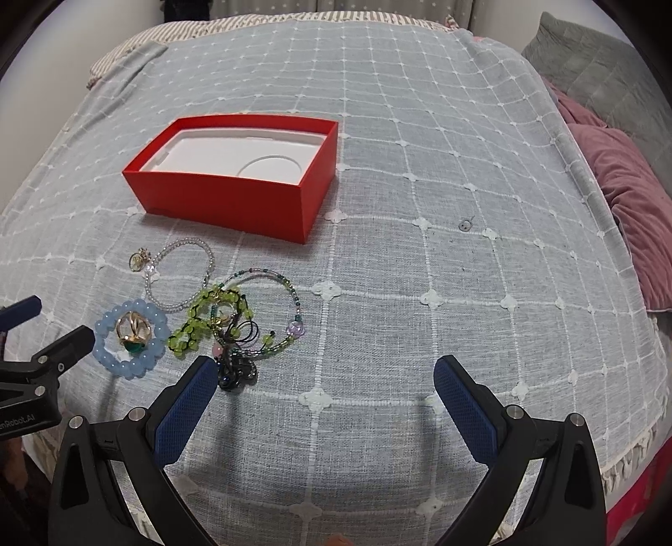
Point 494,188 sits 246 mm from the camera.
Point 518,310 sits 168 mm from the camera.
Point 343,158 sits 252 mm from the camera.
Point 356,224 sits 204 mm from the camera.
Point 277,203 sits 161 mm from the camera.
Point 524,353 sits 151 mm from the camera.
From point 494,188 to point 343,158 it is 183 mm.
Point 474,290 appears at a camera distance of 177 mm.
